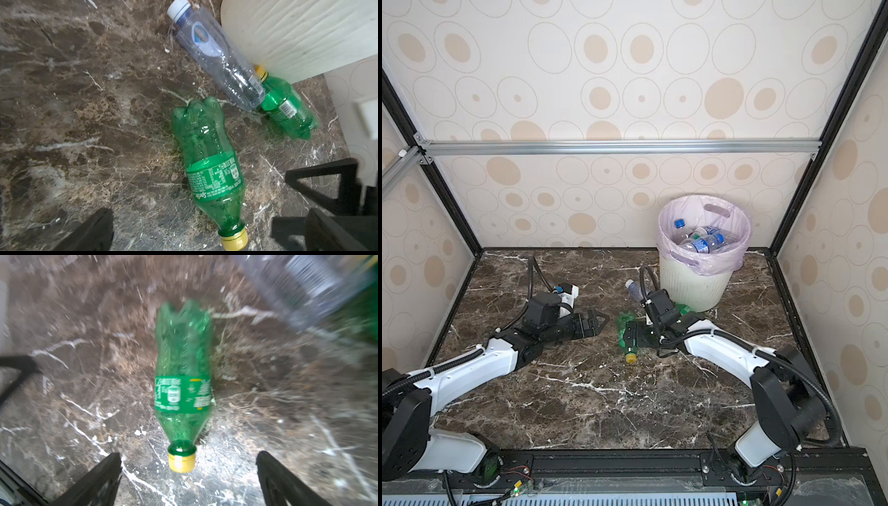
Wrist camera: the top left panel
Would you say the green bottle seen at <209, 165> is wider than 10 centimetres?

nope

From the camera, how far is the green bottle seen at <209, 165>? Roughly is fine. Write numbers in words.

twenty centimetres

